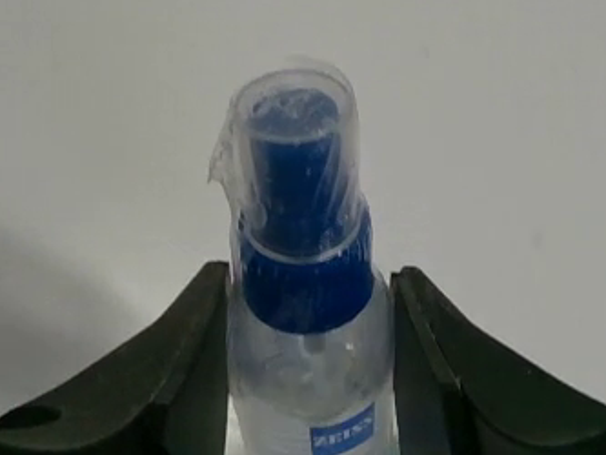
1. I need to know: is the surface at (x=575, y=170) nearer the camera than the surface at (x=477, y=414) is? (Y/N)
N
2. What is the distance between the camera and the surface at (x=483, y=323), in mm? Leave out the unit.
414
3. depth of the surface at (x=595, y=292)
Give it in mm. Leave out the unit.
447
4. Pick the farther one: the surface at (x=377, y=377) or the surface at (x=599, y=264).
surface at (x=599, y=264)
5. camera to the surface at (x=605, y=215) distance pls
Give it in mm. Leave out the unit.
460
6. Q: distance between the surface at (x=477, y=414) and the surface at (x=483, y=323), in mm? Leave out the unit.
353
